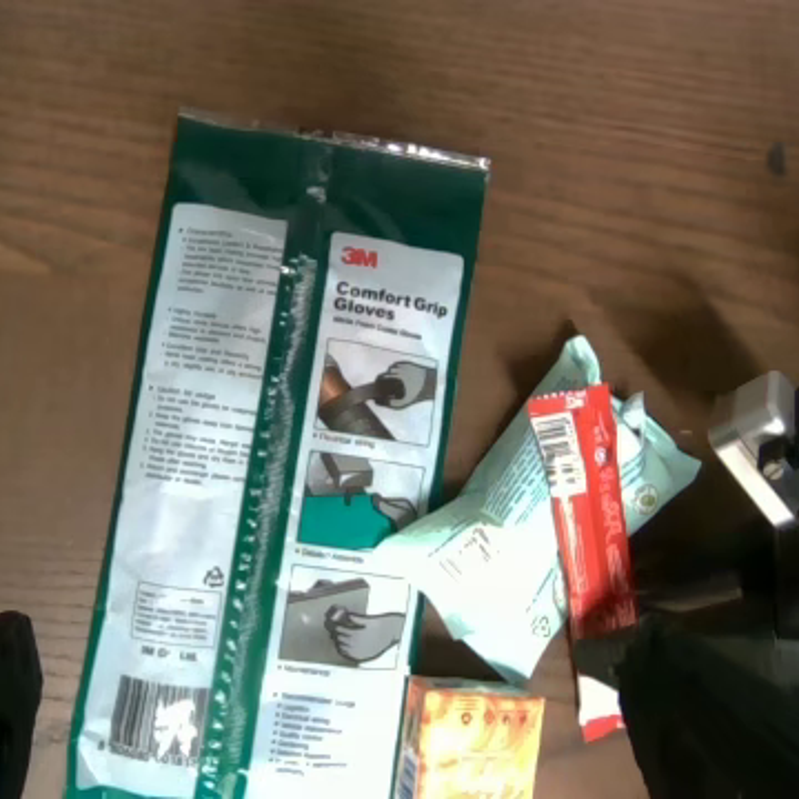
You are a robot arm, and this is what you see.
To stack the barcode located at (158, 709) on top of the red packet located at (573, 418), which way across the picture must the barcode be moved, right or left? right
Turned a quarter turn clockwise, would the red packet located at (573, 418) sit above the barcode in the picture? no
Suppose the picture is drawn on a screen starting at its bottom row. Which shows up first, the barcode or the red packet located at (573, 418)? the barcode
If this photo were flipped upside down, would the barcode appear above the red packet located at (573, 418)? yes
